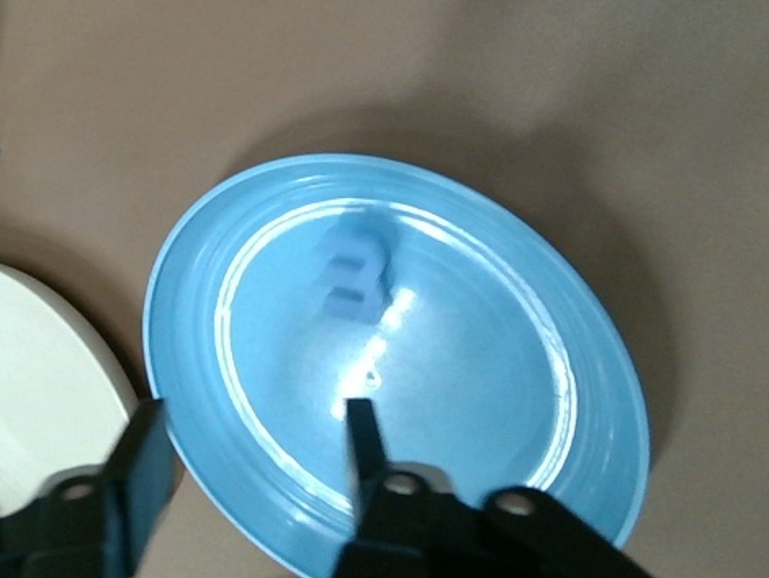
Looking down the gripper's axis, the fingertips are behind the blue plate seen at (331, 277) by 89 mm.
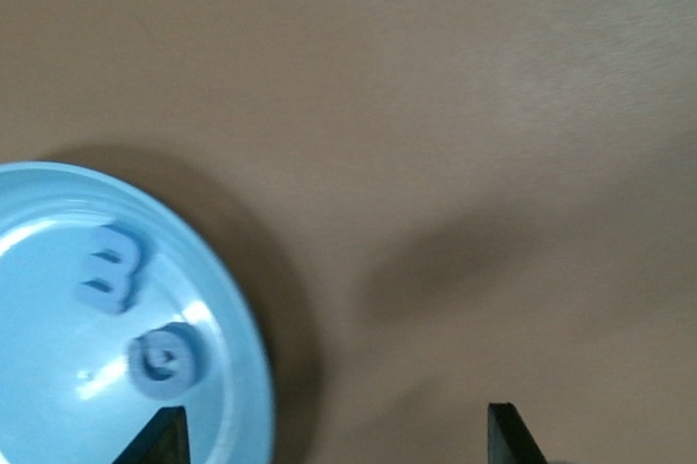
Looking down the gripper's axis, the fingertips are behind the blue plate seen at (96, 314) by 70 mm.
